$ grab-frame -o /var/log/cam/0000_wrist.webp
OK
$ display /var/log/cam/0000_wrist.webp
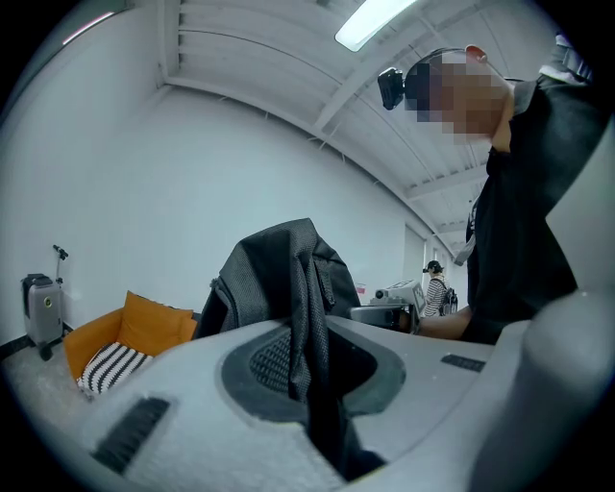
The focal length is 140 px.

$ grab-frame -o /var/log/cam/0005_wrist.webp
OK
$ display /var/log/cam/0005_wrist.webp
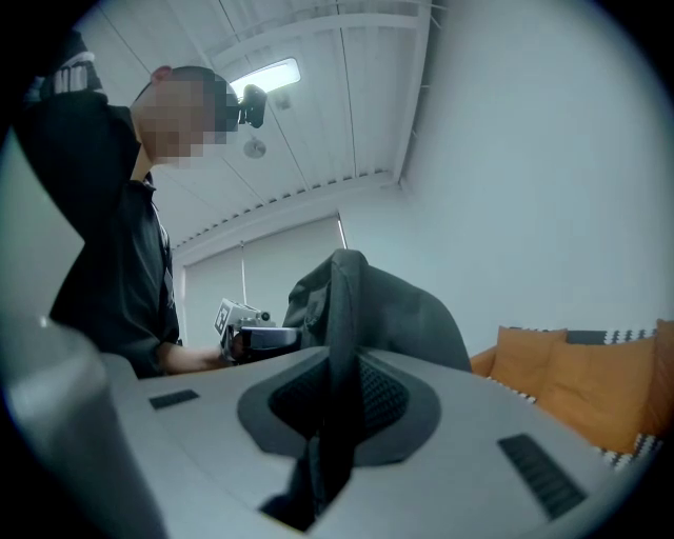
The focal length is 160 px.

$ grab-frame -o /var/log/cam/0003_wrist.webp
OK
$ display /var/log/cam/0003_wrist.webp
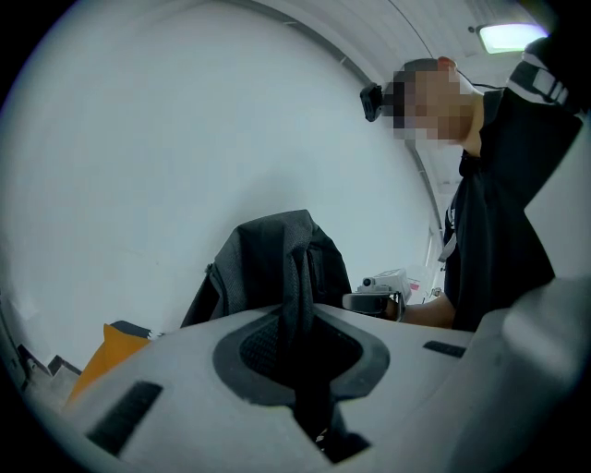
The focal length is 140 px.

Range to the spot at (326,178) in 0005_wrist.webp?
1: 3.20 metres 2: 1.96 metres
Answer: 2
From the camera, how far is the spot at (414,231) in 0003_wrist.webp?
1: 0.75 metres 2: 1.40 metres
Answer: 2
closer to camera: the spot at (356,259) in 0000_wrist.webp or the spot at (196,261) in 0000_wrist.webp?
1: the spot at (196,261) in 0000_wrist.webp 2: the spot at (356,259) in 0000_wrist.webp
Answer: 1
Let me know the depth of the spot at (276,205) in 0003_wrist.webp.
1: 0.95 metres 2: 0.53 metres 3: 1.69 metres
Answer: 2
